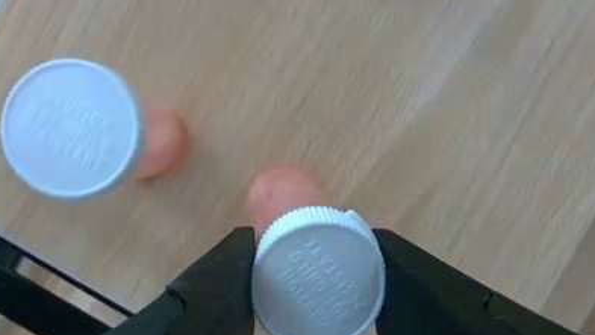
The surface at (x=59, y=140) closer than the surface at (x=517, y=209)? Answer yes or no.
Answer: Yes
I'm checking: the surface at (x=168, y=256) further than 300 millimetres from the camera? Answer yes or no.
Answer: No
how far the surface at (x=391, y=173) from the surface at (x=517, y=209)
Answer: ~40 millimetres
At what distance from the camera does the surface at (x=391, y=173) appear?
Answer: ~152 millimetres
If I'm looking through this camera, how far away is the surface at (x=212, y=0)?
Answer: ~149 millimetres
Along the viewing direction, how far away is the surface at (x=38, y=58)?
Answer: ~146 millimetres
